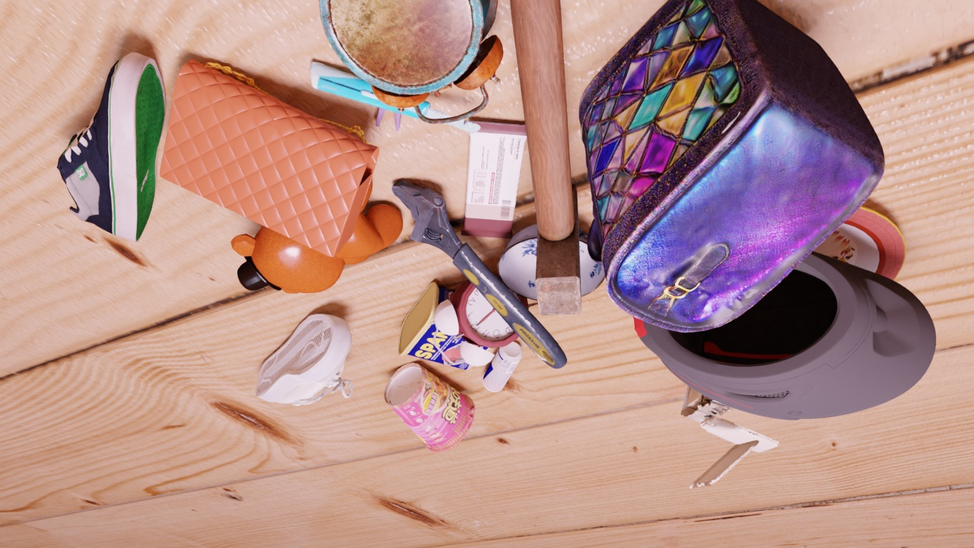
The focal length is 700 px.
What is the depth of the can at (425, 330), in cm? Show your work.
Edges: (434, 281), (435, 363)
Actual size across the line of sight ≈ 10.1 cm
Size in the image = √((435 − 434)² + (363 − 281)²) = 82 px
Depth = focal length × actual size / size in the image = 700 × 10.1 / 82 = 86.2 cm
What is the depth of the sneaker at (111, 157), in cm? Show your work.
Edges: (135, 52), (112, 234)
Actual size across the line of sight ≈ 16.6 cm
Size in the image = √((135 − 112)² + (234 − 52)²) = 183 px
Depth = focal length × actual size / size in the image = 700 × 16.6 / 183 = 63.5 cm
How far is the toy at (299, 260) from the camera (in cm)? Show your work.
Edges: (237, 271), (400, 234)
Actual size across the line of sight ≈ 17.0 cm
Size in the image = √((400 − 237)² + (271 − 234)²) = 167 px
Depth = focal length × actual size / size in the image = 700 × 17.0 / 167 = 71.3 cm
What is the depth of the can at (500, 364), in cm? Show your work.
Edges: (517, 342), (488, 390)
Actual size across the line of sight ≈ 7.7 cm
Size in the image = √((517 − 488)² + (390 − 342)²) = 56 px
Depth = focal length × actual size / size in the image = 700 × 7.7 / 56 = 96.2 cm
